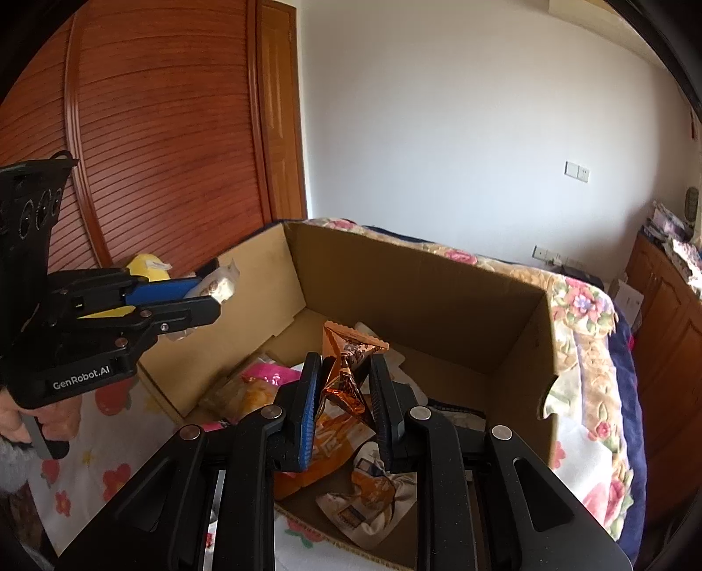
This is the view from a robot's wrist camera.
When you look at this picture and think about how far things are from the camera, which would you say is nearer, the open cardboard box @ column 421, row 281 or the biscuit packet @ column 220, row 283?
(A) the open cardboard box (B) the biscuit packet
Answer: B
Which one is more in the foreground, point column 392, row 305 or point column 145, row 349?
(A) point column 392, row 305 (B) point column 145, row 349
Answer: B
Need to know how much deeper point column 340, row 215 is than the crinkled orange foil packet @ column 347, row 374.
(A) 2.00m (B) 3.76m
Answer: A
